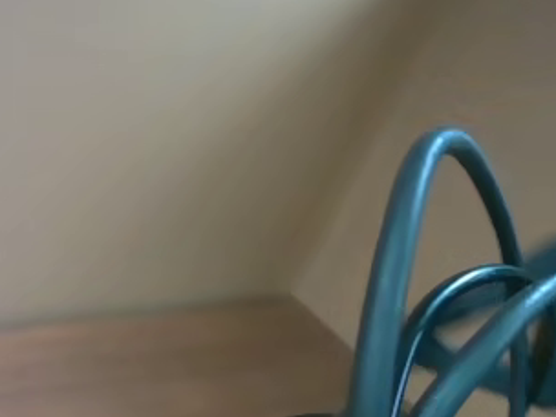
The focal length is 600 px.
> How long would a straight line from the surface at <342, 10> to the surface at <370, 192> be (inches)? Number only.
12.8
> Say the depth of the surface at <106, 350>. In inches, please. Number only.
31.1
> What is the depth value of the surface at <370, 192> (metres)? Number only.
1.026
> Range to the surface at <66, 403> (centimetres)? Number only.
68.2
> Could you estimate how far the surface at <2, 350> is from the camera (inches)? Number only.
28.3
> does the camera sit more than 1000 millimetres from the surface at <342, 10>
no
